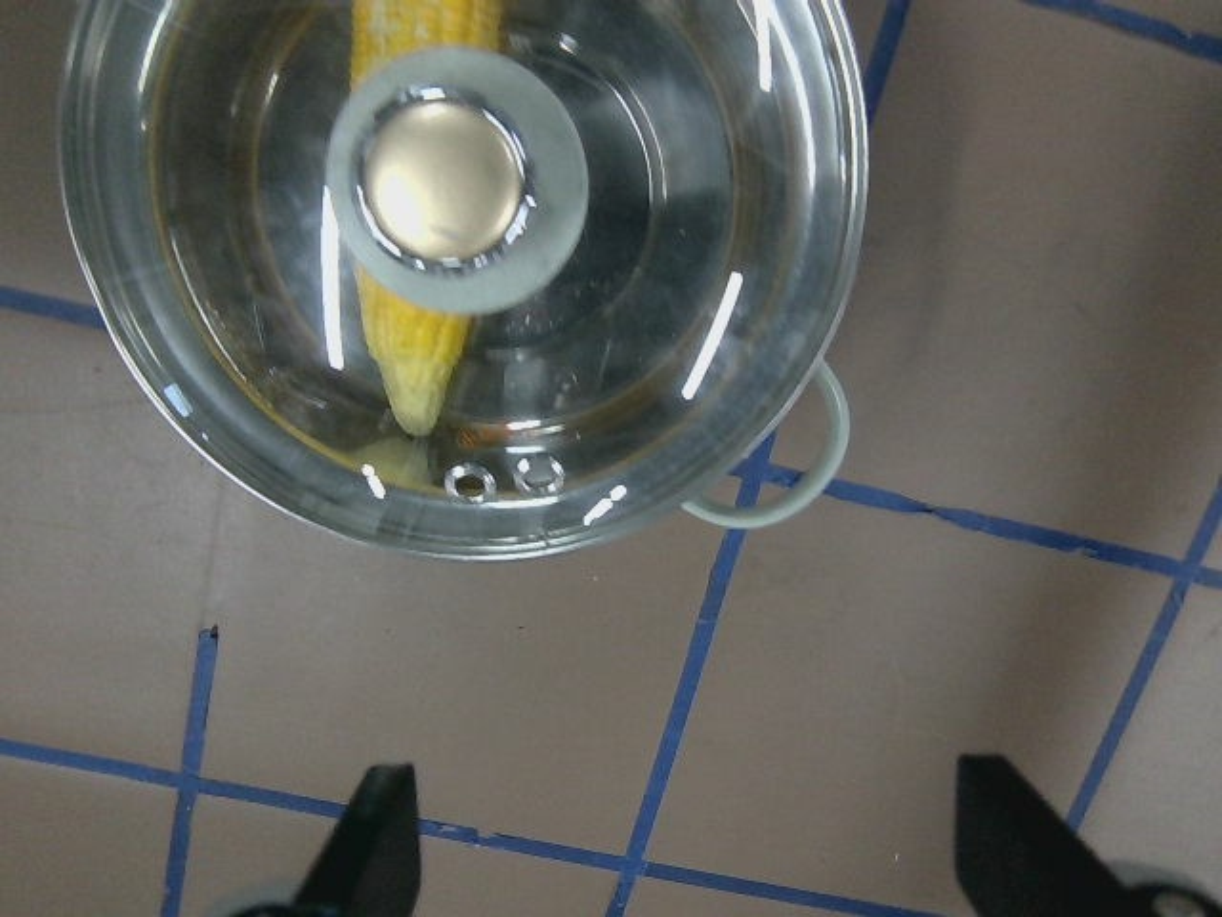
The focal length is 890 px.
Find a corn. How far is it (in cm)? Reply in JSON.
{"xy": [419, 346], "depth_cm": 31.3}
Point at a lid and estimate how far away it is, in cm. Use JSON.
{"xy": [631, 251], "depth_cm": 37.6}
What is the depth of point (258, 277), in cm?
34.8
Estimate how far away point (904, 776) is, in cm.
49.8
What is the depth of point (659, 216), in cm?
36.6
